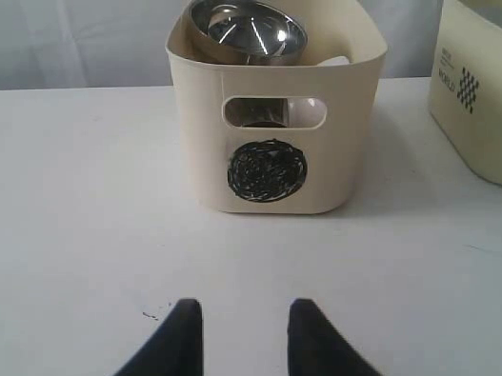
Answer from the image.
In the tool frame, the square-marked bin at pixel (487, 94) is offset from the fingertips by two hundred twenty-three millimetres to the right, seventeen millimetres up and three hundred thirty-seven millimetres forward.
Ignoring sideways offset, the circle-marked bin at pixel (294, 170) is ahead of the fingertips along the gripper's pointing direction by two hundred sixty-four millimetres.
Per the wrist feed, pointing the jaws at the shiny steel bowl at pixel (237, 32) needs a move up.
Along where the gripper points, the separation between its tips and the shiny steel bowl at pixel (237, 32) is four hundred ten millimetres.
The arm's lateral step to align the jaws with the shiny steel bowl at pixel (237, 32) is three millimetres to the left.
Seen from the wrist camera, the circle-marked bin at pixel (294, 170) is offset from the fingertips by forty-three millimetres to the right.
